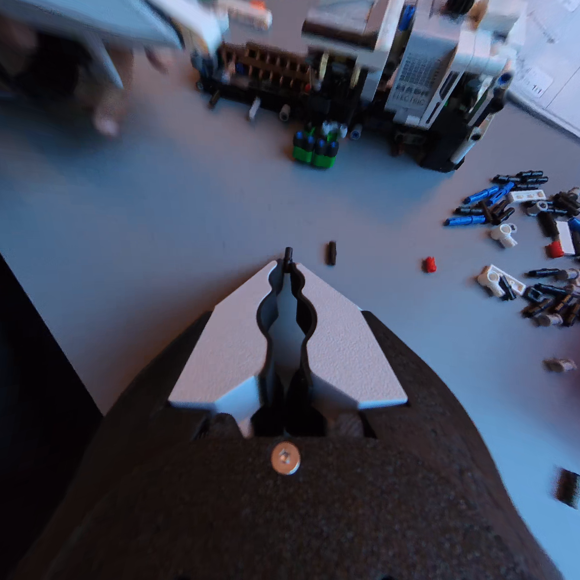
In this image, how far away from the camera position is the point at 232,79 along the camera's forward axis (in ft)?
0.641

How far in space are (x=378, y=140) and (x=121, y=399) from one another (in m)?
0.222

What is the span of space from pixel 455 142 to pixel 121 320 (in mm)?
240

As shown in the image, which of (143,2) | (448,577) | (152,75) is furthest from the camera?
(152,75)

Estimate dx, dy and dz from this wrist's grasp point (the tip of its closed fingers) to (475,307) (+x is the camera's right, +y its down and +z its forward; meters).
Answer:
(0.118, 0.026, 0.001)

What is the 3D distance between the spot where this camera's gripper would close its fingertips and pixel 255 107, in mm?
131

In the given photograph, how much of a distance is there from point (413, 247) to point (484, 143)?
0.111 meters

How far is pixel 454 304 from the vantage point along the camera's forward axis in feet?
0.505

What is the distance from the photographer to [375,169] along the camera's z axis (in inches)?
7.14

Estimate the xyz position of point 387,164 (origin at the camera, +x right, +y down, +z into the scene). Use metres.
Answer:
(0.073, -0.094, 0.183)

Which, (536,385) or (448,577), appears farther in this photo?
(536,385)

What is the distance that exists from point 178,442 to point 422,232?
0.178 meters

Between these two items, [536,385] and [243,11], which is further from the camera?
[243,11]

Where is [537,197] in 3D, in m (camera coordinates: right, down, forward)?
(0.177, -0.066, 0.174)

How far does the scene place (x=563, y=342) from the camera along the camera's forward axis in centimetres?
14.8

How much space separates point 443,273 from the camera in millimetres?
160

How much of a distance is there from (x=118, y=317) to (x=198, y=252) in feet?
0.205

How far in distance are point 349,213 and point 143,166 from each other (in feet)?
0.504

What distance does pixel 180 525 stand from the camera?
0.041 metres

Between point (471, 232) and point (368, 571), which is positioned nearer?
point (368, 571)

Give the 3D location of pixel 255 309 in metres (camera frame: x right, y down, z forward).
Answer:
(-0.014, 0.008, 0.096)

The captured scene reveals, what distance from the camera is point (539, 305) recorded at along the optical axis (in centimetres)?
14.9

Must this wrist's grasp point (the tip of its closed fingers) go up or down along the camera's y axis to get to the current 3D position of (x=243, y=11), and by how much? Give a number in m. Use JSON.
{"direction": "up", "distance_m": 0.231}

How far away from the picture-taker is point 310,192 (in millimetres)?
175

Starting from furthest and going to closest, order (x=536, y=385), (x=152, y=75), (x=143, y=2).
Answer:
(x=152, y=75), (x=536, y=385), (x=143, y=2)

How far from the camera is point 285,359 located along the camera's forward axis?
143 millimetres

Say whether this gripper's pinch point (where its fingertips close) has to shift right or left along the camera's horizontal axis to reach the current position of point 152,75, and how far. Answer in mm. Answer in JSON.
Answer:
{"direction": "left", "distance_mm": 114}
